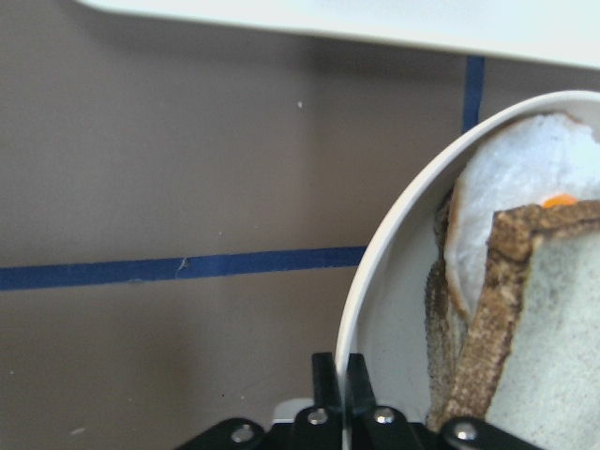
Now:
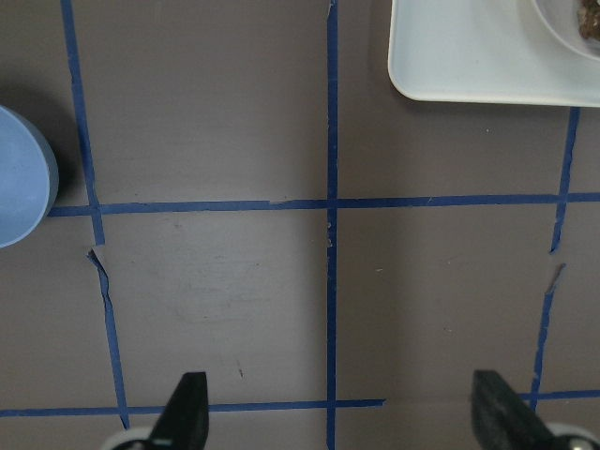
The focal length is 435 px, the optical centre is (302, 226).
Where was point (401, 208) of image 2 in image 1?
[114, 286]
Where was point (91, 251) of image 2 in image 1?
out of view
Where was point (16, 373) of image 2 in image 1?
out of view
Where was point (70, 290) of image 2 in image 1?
out of view
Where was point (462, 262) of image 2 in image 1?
[270, 394]
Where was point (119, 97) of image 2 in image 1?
out of view
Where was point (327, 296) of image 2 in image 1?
out of view
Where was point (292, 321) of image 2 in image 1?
out of view
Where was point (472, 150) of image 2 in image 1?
[268, 150]
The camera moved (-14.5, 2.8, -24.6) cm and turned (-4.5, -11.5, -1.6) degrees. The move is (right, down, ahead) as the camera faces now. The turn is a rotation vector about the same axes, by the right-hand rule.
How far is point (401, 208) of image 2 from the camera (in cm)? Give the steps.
In image 1: (114, 286)
Lens distortion: small
Without the rotation = (114, 286) rotated by (4.5, 11.5, 1.6) degrees = (210, 245)
Parallax in x = 210 − 401 = -191 px
Pixels from centre = 210 − 302 = -92 px
Depth = (focal length × move right − pixels from centre × move ahead) / parallax = (435 × (-14.5) − (-92) × (-24.6)) / (-191) = (-6307.5 − 2263.2) / (-191) = -8570.7 / (-191) = 44.9 cm
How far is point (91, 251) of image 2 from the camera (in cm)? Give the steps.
In image 1: out of view, so can't triangulate
Estimated depth ≈ 45.2 cm
